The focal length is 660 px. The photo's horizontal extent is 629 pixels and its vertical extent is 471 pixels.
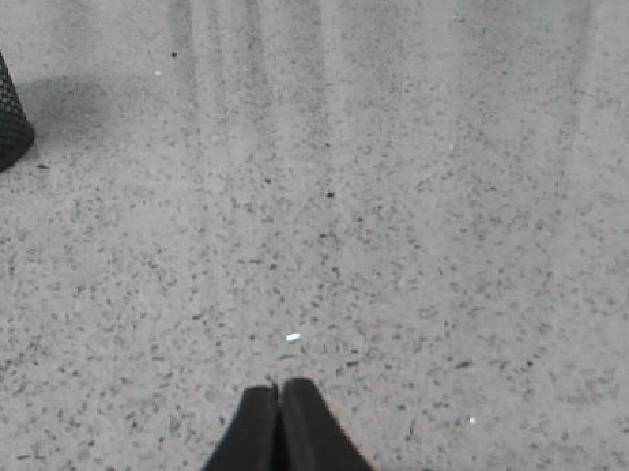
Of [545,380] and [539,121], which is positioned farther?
[539,121]

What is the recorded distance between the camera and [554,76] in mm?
307

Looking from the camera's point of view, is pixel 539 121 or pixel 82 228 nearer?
pixel 82 228

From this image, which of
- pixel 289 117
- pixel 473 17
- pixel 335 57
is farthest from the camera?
pixel 473 17

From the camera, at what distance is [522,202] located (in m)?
0.231

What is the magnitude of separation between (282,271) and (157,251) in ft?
0.154

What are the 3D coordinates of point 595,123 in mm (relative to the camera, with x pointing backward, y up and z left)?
(-269, 44, -110)

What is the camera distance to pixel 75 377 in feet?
0.597

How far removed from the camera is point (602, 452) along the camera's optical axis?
5.95 inches

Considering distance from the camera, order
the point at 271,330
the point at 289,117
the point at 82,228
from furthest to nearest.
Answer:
the point at 289,117, the point at 82,228, the point at 271,330

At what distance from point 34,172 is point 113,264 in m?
0.086

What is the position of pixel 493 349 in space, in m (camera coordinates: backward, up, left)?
(-0.178, -0.030, -0.047)

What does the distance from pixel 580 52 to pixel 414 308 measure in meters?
0.195

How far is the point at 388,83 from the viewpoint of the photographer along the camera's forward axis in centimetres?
31.8

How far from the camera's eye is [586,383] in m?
0.167

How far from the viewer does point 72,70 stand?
0.371 meters

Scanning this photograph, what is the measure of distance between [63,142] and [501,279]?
205 mm

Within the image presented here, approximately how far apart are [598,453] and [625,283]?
0.061 m

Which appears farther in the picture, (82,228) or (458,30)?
(458,30)

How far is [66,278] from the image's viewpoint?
0.219 metres

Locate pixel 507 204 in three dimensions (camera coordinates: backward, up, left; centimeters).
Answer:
(-23.0, 1.0, -6.5)

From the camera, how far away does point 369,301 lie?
0.646ft

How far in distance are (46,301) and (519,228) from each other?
153mm
